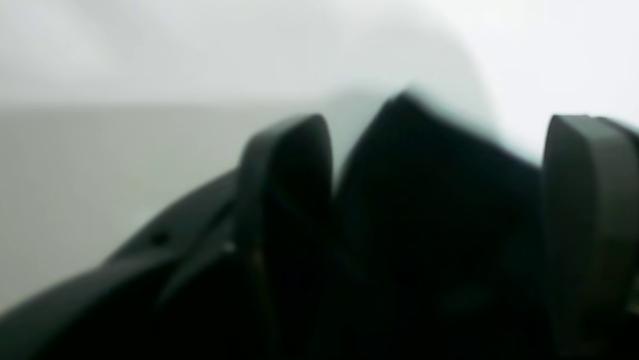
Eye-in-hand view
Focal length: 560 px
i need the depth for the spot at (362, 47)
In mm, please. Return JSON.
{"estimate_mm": 161}
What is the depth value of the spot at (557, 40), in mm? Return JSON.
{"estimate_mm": 156}
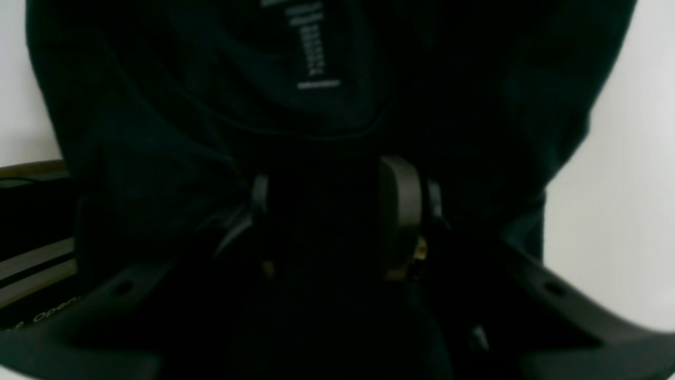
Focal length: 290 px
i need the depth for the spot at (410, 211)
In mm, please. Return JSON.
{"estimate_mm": 84}
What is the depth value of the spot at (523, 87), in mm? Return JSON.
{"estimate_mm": 110}
